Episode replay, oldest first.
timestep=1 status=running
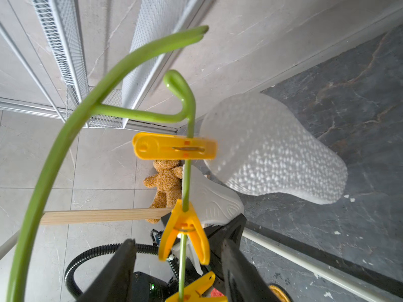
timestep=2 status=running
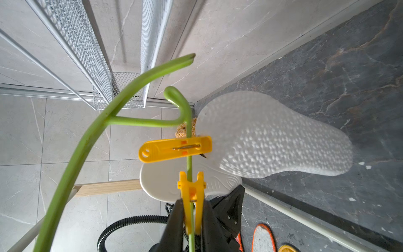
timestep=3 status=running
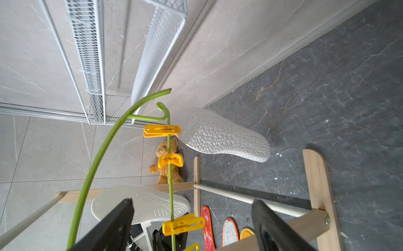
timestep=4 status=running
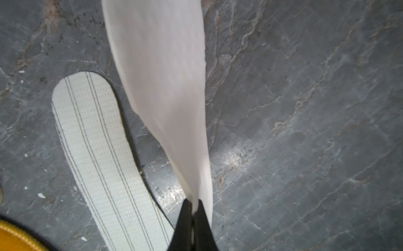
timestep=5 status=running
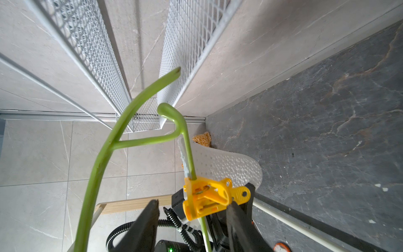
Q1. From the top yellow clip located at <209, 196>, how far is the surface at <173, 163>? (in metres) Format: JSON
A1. {"answer_m": 0.705}

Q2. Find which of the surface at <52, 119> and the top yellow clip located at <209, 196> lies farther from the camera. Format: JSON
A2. {"answer": "surface at <52, 119>"}

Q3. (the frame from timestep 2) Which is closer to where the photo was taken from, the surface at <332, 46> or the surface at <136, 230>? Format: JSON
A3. {"answer": "surface at <332, 46>"}

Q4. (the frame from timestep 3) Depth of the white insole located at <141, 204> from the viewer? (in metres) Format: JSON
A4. {"answer_m": 0.314}

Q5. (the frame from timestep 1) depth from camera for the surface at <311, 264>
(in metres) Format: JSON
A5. {"answer_m": 0.303}

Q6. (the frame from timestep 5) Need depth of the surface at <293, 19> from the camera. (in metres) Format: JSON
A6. {"answer_m": 0.223}

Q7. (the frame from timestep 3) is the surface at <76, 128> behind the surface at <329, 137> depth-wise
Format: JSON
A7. {"answer": true}

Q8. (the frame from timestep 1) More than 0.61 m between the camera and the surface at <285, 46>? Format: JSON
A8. {"answer": false}

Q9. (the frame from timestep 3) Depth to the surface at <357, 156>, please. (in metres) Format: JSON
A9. {"answer_m": 0.224}

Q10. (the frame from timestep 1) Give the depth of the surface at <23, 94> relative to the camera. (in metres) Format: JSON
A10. {"answer_m": 0.494}

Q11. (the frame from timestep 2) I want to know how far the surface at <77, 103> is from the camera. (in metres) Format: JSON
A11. {"answer_m": 0.659}

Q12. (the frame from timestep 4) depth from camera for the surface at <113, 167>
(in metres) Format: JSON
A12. {"answer_m": 0.124}

